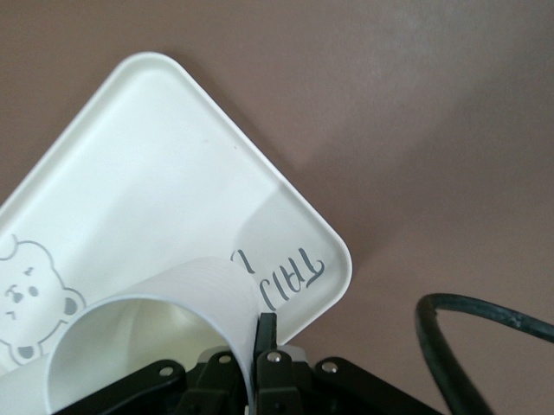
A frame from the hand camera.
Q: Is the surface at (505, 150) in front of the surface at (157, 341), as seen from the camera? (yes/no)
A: No.
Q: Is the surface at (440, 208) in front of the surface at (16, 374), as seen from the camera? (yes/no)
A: Yes.
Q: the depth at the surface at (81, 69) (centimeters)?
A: 24.7 centimetres.
